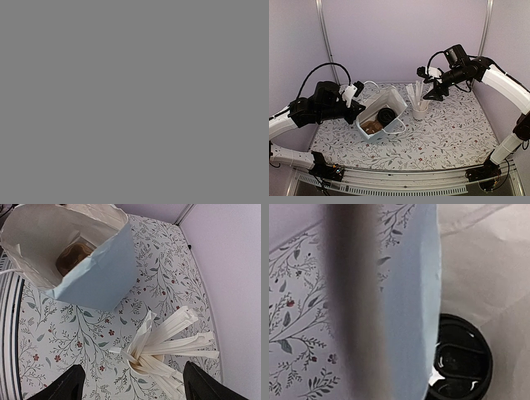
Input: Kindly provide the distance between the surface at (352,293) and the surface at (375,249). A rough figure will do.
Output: 12 cm.
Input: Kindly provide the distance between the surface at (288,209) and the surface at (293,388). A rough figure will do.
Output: 40 cm.
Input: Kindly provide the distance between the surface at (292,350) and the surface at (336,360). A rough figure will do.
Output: 8 cm.
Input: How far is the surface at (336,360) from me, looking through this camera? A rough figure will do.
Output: 41 cm.
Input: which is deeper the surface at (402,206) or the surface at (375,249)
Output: The surface at (402,206).
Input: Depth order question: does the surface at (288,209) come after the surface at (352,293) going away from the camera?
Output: Yes.
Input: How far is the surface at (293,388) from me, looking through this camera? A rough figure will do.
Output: 39 cm.
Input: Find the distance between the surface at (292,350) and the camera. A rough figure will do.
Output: 43 cm.
